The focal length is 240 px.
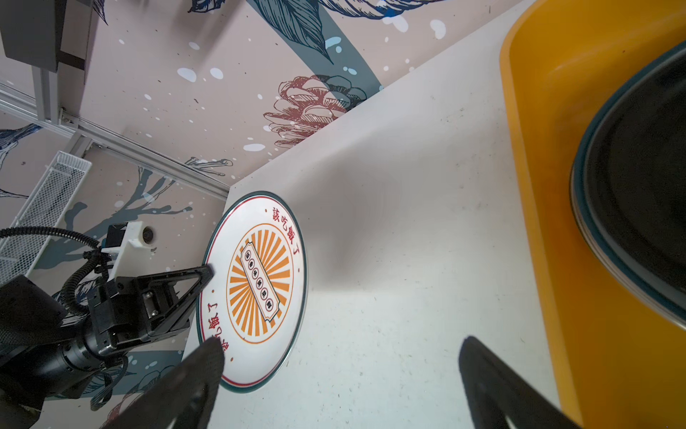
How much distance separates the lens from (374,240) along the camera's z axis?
12.84 inches

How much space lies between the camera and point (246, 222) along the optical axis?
271 millimetres

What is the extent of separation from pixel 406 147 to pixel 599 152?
0.21 meters

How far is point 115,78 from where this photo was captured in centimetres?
48.5

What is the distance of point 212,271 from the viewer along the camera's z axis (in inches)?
11.47

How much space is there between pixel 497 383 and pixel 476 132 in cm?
27.0

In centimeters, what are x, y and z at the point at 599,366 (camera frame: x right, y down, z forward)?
(16.7, 9.4, 15.5)

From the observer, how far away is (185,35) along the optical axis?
1.311ft

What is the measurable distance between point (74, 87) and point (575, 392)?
853 mm

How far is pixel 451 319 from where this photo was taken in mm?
232

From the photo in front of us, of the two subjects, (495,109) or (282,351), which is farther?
(495,109)

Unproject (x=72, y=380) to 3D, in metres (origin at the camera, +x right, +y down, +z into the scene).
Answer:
(-0.285, 0.167, 0.253)

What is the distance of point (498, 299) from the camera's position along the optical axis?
212 mm

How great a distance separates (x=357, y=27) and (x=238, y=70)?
23.4 cm

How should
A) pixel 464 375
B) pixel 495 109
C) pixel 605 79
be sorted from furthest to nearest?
pixel 495 109, pixel 605 79, pixel 464 375

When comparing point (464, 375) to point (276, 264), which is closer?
point (464, 375)

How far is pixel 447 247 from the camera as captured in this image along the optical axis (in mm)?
258
